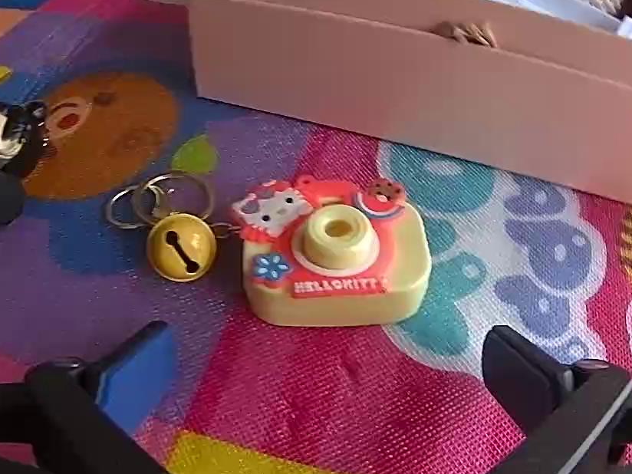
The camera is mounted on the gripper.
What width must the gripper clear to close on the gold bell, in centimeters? approx. 2.2 centimeters
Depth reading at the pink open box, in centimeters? approx. 19.9 centimeters
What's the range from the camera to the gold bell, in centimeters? approx. 16.7 centimeters
